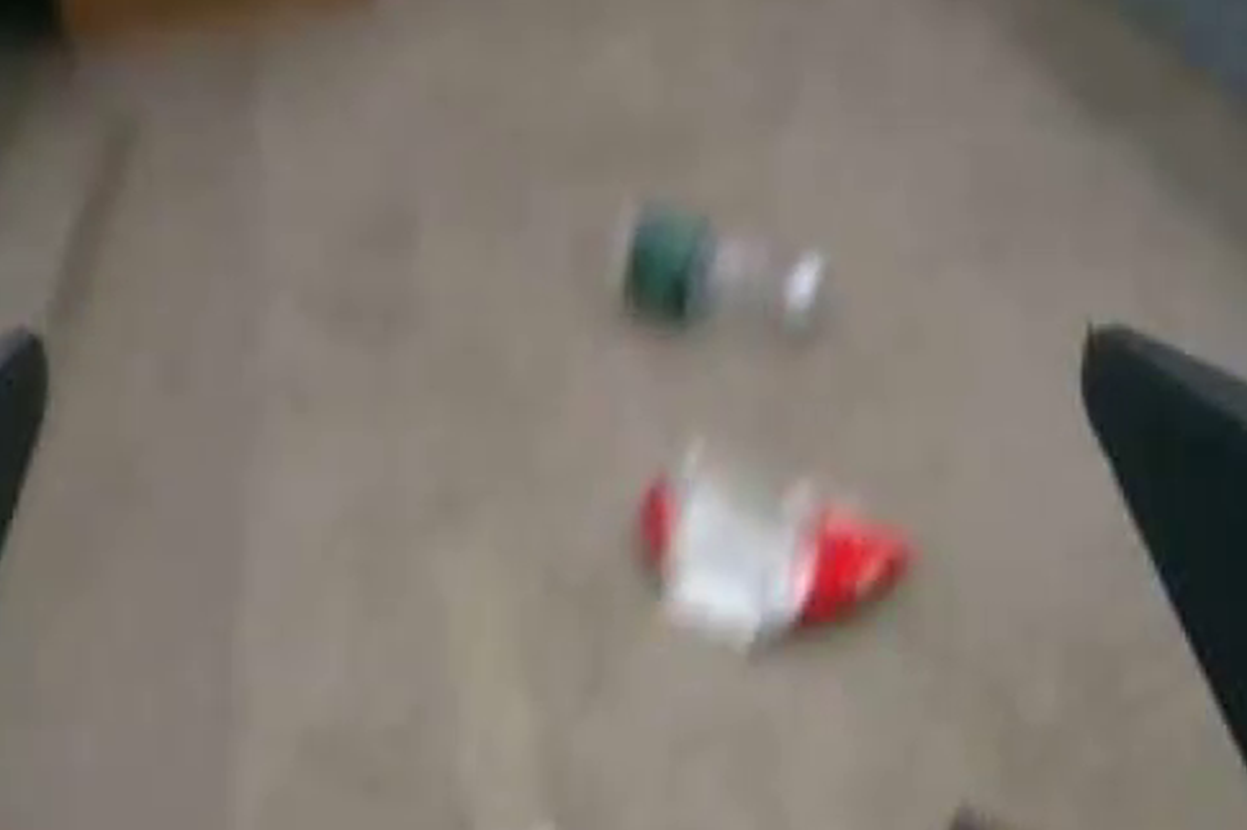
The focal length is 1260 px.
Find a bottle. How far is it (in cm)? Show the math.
Position in the image: (690, 273)
Edges: (627, 255), (820, 310)
Span in the image = √((820 − 627)² + (310 − 255)²) = 201 px
Physical span ≈ 14.9 cm
Distance = focal length × physical span / span in the image = 1260 × 14.9 / 201 = 93.4 cm
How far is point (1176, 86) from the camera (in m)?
1.19
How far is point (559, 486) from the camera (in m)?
0.87
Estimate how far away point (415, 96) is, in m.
1.40
